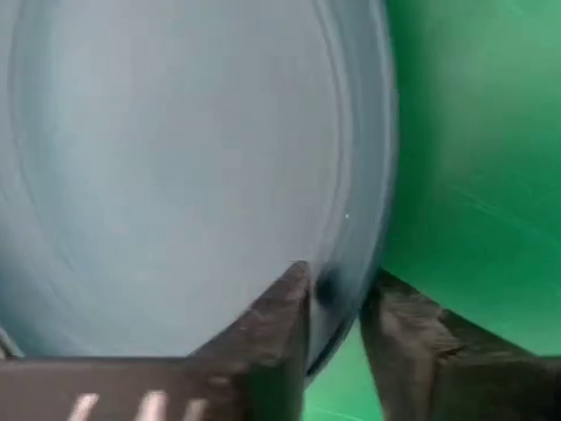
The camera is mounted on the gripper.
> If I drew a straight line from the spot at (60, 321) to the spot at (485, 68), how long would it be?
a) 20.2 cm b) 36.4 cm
a)
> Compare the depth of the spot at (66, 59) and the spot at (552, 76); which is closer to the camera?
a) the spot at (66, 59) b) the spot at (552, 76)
b)
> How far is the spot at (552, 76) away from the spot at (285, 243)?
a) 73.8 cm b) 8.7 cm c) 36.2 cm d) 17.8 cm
b)
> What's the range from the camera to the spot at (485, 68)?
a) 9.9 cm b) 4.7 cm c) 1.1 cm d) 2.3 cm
a)
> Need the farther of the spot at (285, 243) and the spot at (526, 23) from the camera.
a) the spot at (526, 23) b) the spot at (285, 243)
b)
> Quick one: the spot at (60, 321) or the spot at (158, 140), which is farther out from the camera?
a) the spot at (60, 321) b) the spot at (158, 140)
a)
